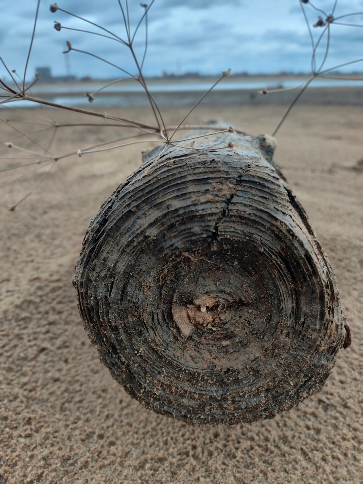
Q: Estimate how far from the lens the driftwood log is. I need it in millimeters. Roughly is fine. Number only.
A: 278
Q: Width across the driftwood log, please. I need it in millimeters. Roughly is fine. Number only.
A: 170
